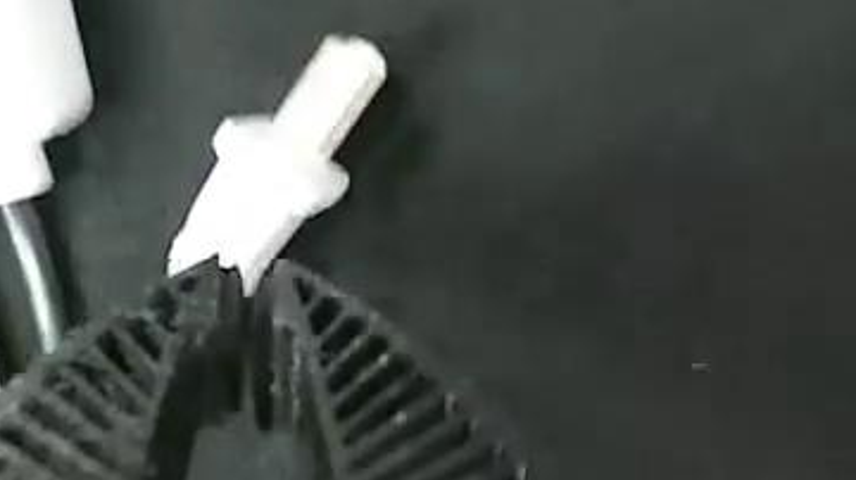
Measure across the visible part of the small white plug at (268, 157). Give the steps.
Real size ≈ 1.9 cm
Edge pixels: (213, 136), (345, 187)
Size in the image = √((345 − 213)² + (187 − 136)²) = 142 px
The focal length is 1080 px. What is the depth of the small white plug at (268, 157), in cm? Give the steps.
Distance from the camera = focal length × real size / size in the image = 1080 × 1.9 / 142 = 14.5 cm
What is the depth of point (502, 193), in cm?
14.3
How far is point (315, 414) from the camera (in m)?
0.105
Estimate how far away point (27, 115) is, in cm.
14.1
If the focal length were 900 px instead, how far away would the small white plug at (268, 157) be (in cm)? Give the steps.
Distance from the camera = focal length × real size / size in the image = 900 × 1.9 / 142 = 12.0 cm
